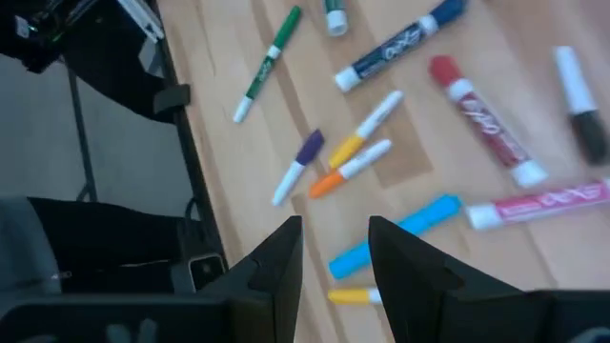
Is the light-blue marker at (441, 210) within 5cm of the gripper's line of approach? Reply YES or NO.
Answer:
NO.
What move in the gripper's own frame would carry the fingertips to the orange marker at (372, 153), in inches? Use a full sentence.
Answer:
The hand-frame displacement from the fingertips to the orange marker at (372, 153) is 1.9in to the right, 1.0in down and 6.5in forward.
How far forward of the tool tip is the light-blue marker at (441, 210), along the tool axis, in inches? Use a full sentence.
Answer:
Along where the gripper points, the separation between its tips and the light-blue marker at (441, 210) is 4.7in.
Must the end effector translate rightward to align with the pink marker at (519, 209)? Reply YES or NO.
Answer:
YES.
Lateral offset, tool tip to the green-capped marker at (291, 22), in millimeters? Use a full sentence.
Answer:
Centering the tool tip on the green-capped marker at (291, 22) calls for a sideways translation of 26mm to the left.
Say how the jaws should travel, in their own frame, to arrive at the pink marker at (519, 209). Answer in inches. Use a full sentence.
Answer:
The fingertips will meet the pink marker at (519, 209) after a gripper-frame move of 5.6in to the right, 1.8in down and 3.9in forward.
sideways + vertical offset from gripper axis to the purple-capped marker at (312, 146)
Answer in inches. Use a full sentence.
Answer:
The alignment correction needed for the purple-capped marker at (312, 146) in the gripper's own frame is 0.2in to the left and 1.0in down.
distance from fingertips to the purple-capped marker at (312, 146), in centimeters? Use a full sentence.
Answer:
From the fingertips, the distance to the purple-capped marker at (312, 146) comes to 19.3cm.
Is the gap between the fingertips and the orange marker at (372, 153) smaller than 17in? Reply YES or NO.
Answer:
YES.
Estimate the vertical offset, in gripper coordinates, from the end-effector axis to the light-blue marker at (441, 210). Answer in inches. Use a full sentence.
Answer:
The up/down move of the end effector in its own frame that lines it up with the light-blue marker at (441, 210) is 2.2in down.
